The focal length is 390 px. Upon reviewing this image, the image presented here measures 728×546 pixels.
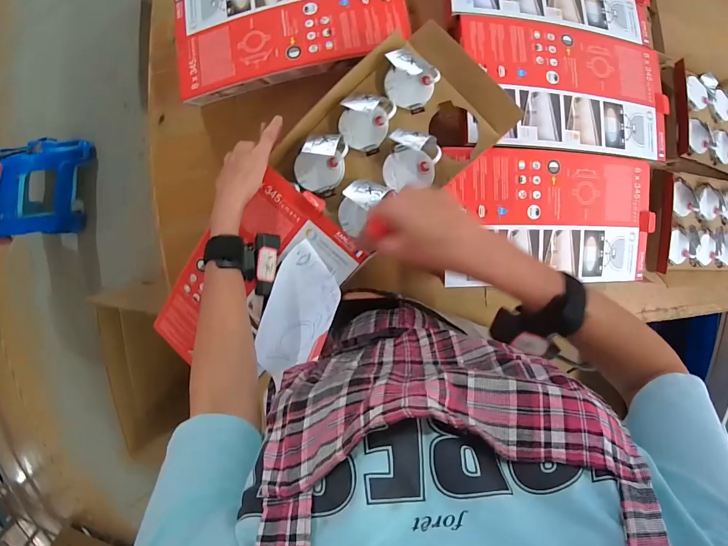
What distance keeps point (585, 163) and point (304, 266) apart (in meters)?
0.392

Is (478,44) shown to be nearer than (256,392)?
No

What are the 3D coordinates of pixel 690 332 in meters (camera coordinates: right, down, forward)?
(1.192, 0.202, 1.019)

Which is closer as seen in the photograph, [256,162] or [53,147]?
[256,162]

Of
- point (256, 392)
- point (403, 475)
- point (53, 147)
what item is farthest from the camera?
point (53, 147)

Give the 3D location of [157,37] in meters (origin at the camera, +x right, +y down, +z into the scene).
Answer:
(-0.330, -0.375, 0.461)

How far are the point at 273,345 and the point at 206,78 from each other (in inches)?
14.25

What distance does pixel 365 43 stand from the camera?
0.418 meters

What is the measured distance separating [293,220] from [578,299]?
32.2 cm

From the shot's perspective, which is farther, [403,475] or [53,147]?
[53,147]

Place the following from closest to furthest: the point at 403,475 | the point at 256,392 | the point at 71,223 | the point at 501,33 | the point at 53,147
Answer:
the point at 403,475 → the point at 256,392 → the point at 501,33 → the point at 53,147 → the point at 71,223

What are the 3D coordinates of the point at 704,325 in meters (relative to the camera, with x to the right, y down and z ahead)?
(1.201, 0.171, 0.953)

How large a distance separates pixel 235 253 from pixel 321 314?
13.6 cm

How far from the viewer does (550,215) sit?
1.508ft

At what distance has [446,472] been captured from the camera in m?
0.174

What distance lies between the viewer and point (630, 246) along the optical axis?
0.459 meters

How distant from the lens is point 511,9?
1.283ft

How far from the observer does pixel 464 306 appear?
1.807 ft

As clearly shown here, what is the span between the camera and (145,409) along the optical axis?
1105mm

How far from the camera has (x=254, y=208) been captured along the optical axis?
47.5 centimetres

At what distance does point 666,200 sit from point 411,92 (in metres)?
0.429

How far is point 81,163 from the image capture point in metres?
1.118

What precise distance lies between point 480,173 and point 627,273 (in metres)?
0.268
